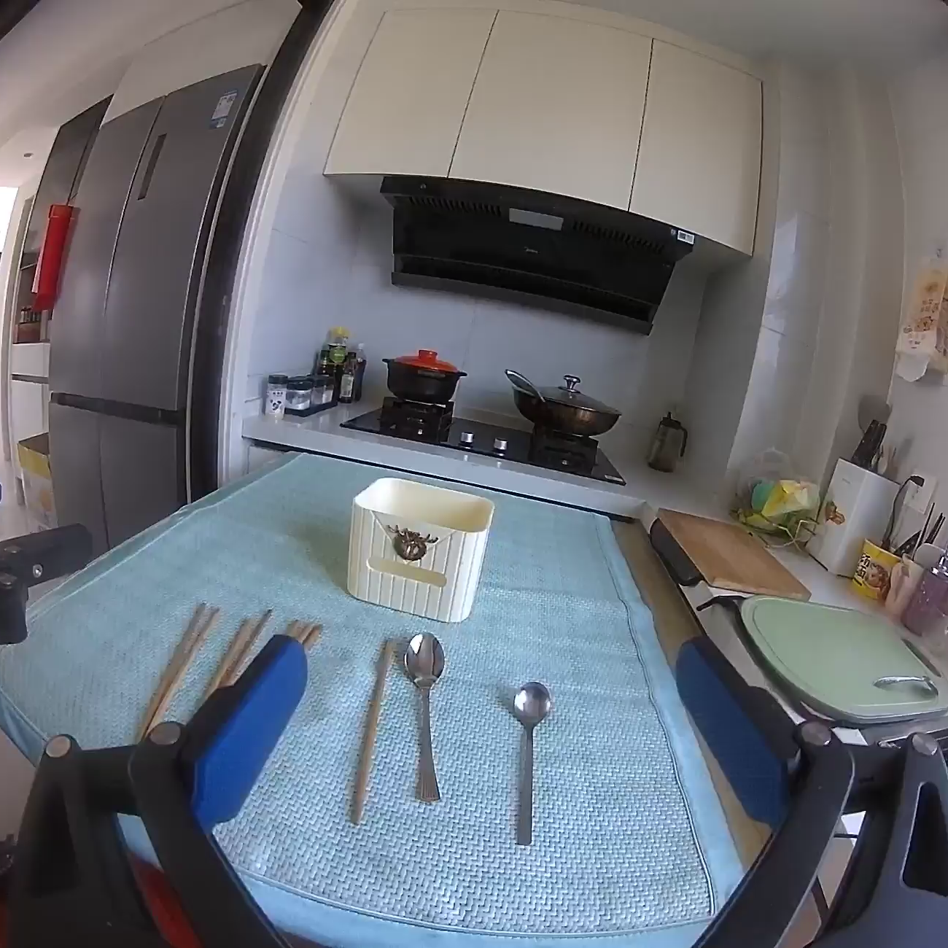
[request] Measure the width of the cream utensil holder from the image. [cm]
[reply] 15.6 centimeters
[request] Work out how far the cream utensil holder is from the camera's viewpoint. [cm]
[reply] 49.4 centimeters
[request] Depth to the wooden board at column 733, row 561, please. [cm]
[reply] 68.3 centimeters
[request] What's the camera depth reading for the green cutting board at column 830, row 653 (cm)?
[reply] 44.4 centimeters
